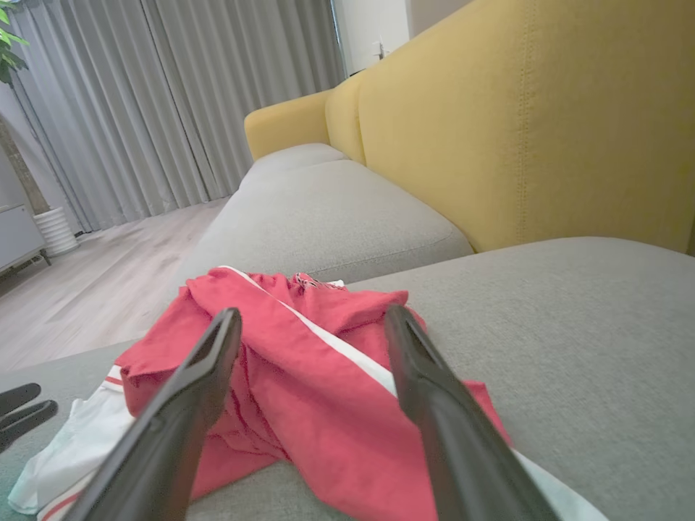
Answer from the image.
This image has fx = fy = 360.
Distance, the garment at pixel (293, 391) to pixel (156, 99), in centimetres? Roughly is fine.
379 centimetres
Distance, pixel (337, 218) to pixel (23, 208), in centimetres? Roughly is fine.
283 centimetres
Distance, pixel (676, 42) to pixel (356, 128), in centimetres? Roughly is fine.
121 centimetres
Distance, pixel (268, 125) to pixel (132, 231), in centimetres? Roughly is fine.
154 centimetres
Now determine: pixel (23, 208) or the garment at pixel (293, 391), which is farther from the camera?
pixel (23, 208)
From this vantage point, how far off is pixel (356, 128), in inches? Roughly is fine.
63 inches
